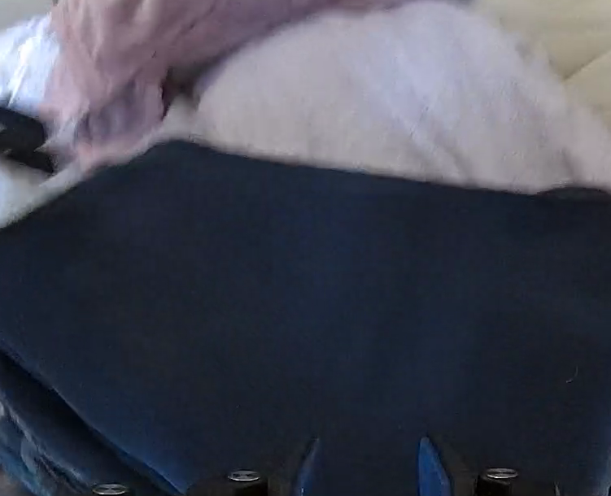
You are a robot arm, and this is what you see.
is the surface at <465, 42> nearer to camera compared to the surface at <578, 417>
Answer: no
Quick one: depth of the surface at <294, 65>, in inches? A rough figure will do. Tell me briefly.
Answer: Approximately 22 in.
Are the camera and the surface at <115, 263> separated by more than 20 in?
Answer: no
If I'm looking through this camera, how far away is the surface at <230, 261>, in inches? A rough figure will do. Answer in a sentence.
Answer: The surface at <230, 261> sits about 11 in away.
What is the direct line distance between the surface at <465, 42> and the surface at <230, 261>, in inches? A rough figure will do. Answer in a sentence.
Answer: They're about 14 in apart.
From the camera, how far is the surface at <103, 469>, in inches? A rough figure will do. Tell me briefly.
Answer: Maybe 7 in.
